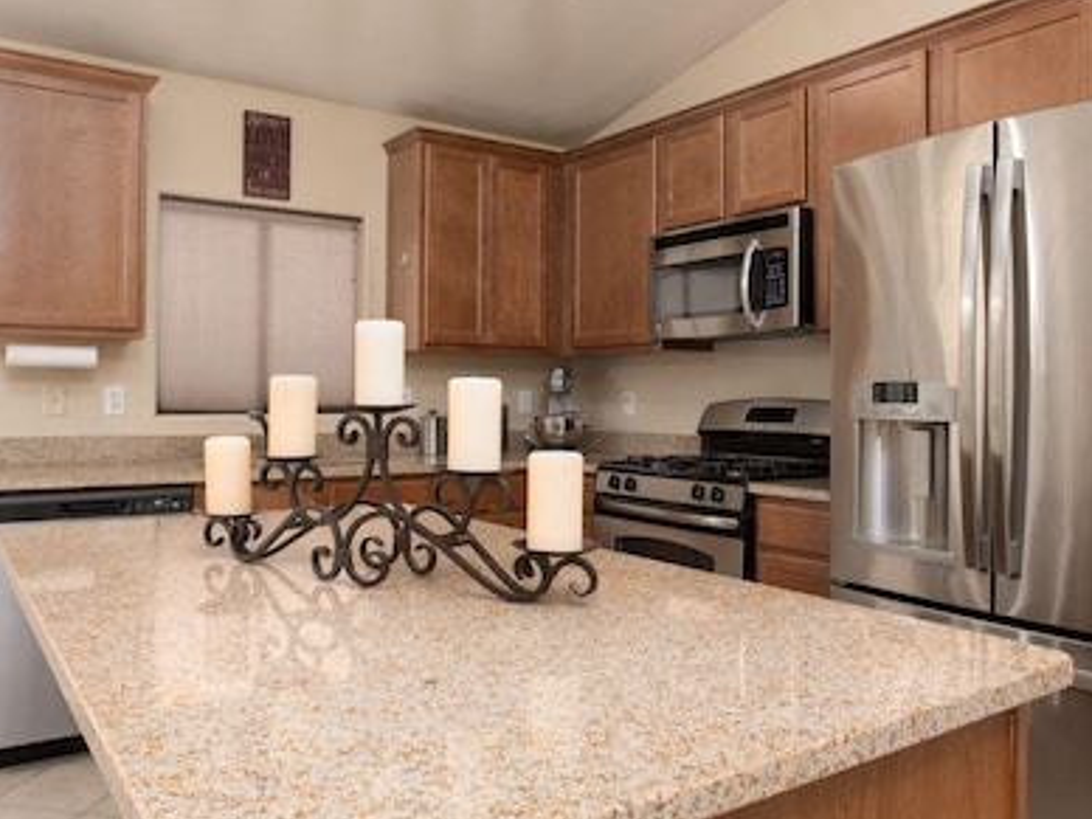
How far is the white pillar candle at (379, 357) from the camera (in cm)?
130.6
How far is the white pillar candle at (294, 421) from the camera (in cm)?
152.4
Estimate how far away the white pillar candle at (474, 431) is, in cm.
123.7
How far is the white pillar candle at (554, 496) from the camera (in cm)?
117.6
